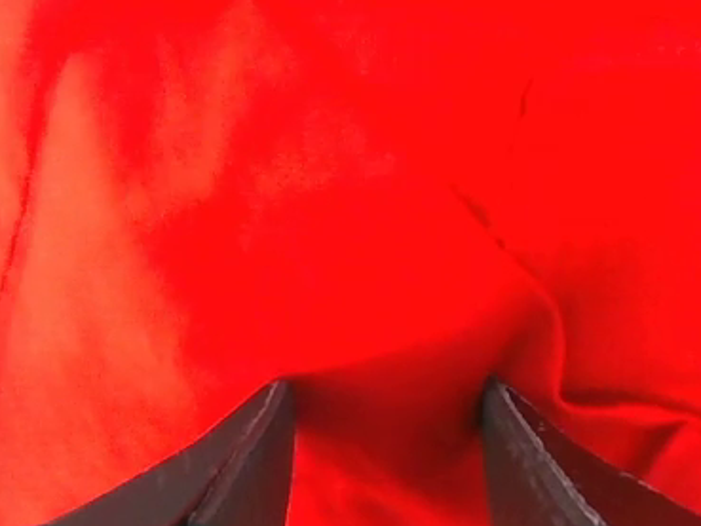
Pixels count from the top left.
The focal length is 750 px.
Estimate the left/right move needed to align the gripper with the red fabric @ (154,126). Close to 4.2 cm left.
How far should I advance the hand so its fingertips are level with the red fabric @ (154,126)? That'd be 3.0 cm.
